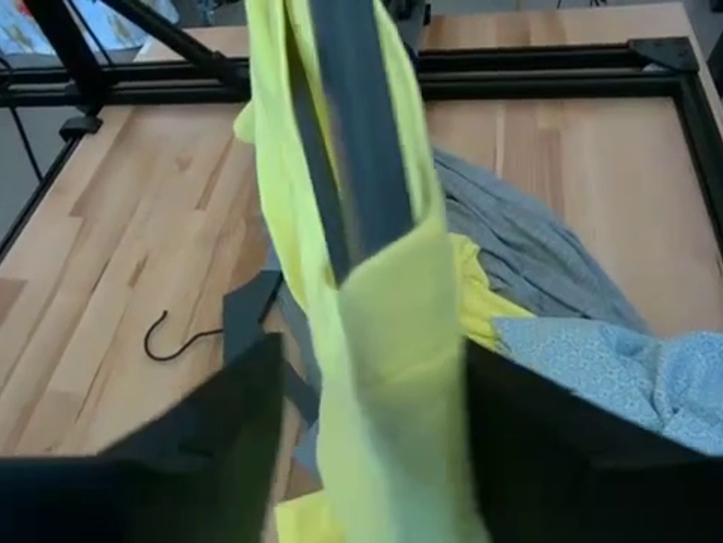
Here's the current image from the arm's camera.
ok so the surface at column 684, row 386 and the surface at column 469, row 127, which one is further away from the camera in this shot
The surface at column 469, row 127
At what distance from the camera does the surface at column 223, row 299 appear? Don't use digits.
Forty-six centimetres
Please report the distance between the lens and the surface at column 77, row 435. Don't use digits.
Forty centimetres
